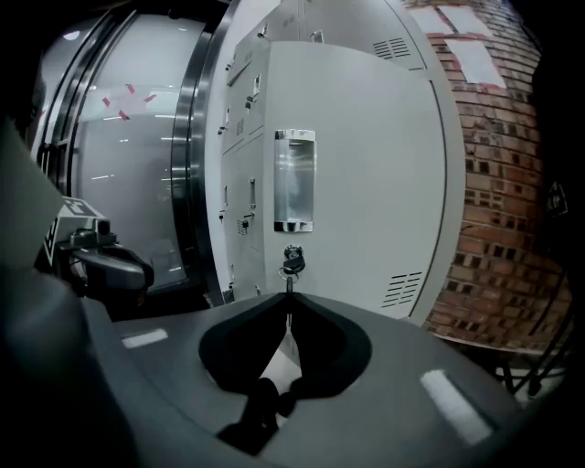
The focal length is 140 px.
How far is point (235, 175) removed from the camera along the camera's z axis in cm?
56.6

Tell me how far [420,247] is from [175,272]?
1.214 metres

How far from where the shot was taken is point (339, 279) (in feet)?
0.964

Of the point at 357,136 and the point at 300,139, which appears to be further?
the point at 300,139

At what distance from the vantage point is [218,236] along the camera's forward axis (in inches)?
29.54

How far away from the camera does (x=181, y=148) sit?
25.47 inches

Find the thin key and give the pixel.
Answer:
(291, 264)

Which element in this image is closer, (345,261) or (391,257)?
(391,257)

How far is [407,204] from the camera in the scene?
181 millimetres

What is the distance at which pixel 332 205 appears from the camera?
27.7 cm

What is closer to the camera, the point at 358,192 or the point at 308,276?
the point at 358,192

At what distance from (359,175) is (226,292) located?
0.971 metres

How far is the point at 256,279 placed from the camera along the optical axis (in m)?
0.567

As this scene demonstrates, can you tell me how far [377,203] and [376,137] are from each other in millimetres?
116

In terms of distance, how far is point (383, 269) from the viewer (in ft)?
0.738

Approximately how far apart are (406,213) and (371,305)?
198mm

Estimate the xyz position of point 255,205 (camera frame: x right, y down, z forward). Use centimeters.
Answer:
(-13.3, -9.6, 48.0)

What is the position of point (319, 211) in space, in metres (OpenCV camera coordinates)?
(0.060, -0.045, 0.302)
